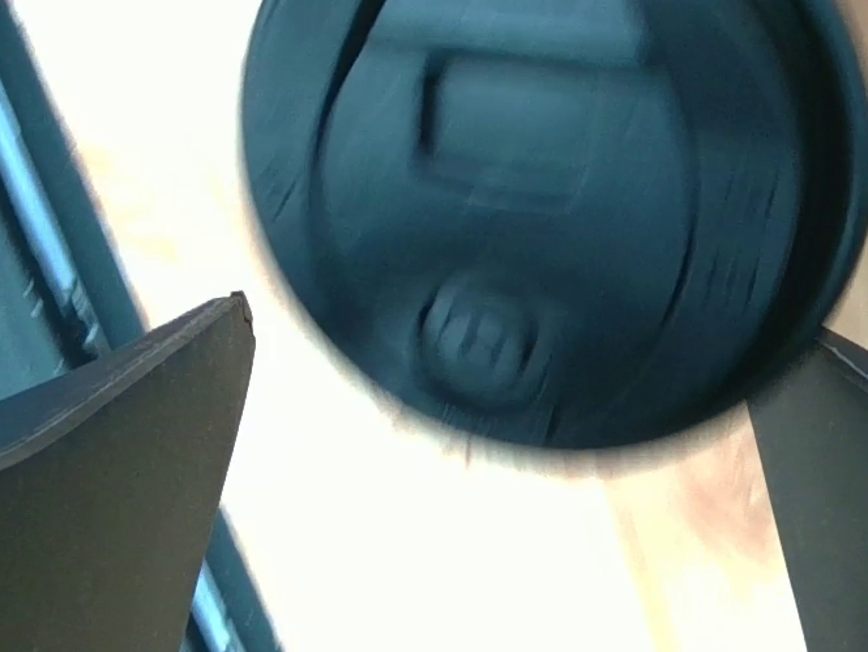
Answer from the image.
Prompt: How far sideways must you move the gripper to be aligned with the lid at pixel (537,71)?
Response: right by 6 millimetres

